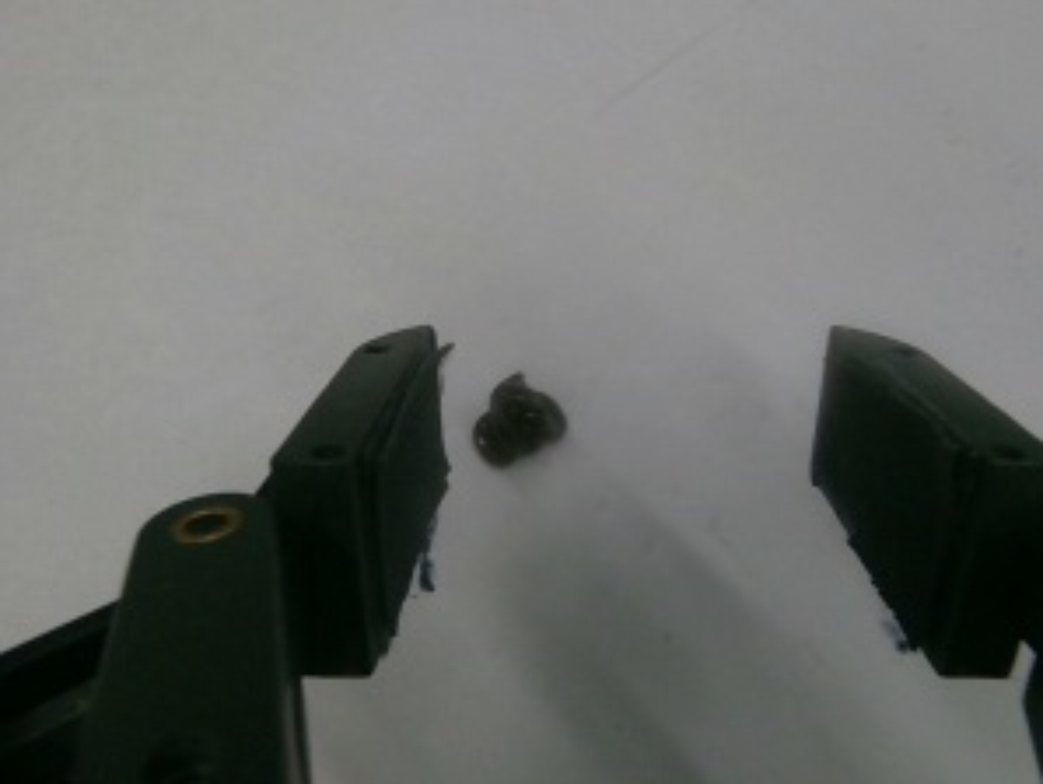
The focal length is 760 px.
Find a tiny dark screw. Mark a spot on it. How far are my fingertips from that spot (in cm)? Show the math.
Where the fingertips would meet: at (629, 408), depth ≈ 11.2 cm
Tiny dark screw: at (516, 421), depth ≈ 13.6 cm
Forward = object depth - fingertip depth = 13.6 - 11.2 = 2.4 cm
Right of the fingertips ≈ -1.8 cm
Down from the fingertips ≈ 0.4 cm
Distance = √(forward² + right² + down²) = √(2.4² + (-1.8)² + 0.4²) = 3.0 cm
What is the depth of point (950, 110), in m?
0.191
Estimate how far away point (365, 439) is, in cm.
7.4
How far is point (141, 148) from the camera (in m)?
0.169
